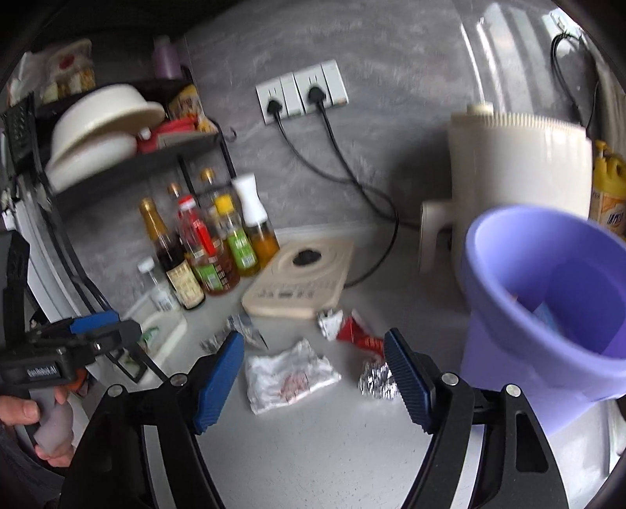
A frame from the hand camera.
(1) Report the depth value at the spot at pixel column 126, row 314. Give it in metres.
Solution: Its depth is about 0.404m.
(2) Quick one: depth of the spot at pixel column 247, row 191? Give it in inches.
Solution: Maybe 18.0in.
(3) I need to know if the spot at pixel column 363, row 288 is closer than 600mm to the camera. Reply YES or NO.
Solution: YES.
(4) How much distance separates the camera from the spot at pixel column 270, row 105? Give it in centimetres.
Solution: That's 39.2cm.
